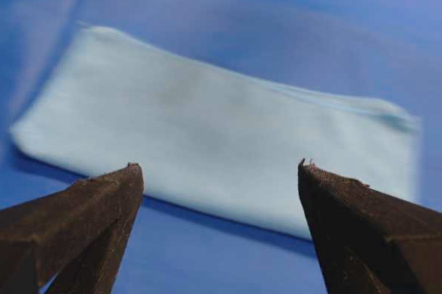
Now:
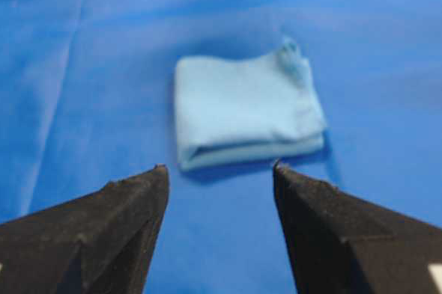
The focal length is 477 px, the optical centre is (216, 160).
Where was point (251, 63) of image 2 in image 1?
[313, 99]
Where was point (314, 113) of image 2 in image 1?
hidden
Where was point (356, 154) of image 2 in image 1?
hidden
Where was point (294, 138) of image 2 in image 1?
hidden
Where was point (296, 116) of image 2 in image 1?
hidden
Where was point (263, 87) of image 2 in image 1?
[321, 140]
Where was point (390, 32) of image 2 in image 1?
out of view
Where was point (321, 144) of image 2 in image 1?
hidden
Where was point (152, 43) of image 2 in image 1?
[193, 26]
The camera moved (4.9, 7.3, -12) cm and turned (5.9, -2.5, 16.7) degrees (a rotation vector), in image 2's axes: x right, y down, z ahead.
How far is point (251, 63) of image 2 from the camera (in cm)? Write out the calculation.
In image 1: (313, 99)
Lens distortion: small
With the camera's turn undone = (313, 99) rotated by (-5.9, 2.5, -16.7) degrees = (319, 119)
Shift in x = 319 - 251 = 68 px
Pixels from centre = 319 - 216 = 103 px
Depth = (focal length * move right - pixels from centre * move ahead) / shift = (477 * 4.9 - 103 * (-12)) / 68 = (2337.3 - (-1236)) / 68 = 3573.3 / 68 = 52.5 cm
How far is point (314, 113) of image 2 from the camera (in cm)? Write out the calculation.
In image 1: hidden, so can't triangulate
Estimated depth ≈ 45.3 cm
